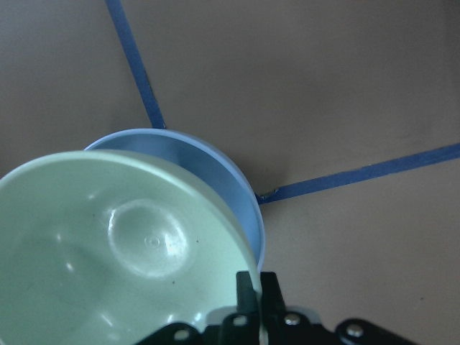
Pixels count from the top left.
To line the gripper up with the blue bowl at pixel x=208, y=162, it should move 2.7 cm left and 5.7 cm up.
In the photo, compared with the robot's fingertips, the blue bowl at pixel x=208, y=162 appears higher.
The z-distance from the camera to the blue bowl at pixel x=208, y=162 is 22.3 cm.
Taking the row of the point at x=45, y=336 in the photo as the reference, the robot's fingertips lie above it.
